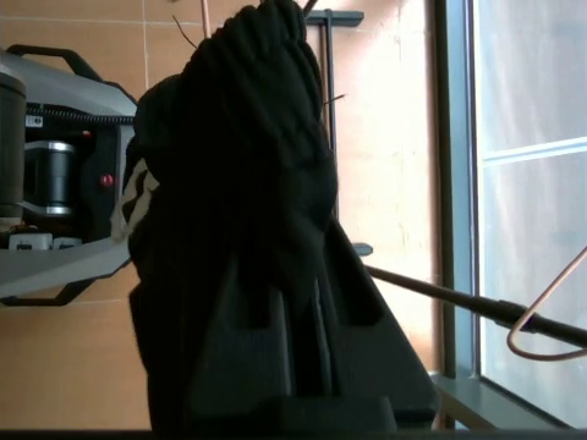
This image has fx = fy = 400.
Looking at the spot at pixel (513, 128) and the spot at pixel (77, 396), what sits nearer the lens is the spot at pixel (77, 396).
Looking at the spot at pixel (40, 319) and the spot at pixel (470, 374), what sits nearer the lens is the spot at pixel (40, 319).
The spot at pixel (459, 157) has a depth from the camera of 1.32 m.
The range from the camera to the spot at pixel (361, 106) is 1.25 m.
Looking through the camera, the spot at pixel (461, 198) is about 1.33 m away.
The direct distance between the spot at pixel (40, 319) and the spot at pixel (461, 198) works out to 1.35 m.
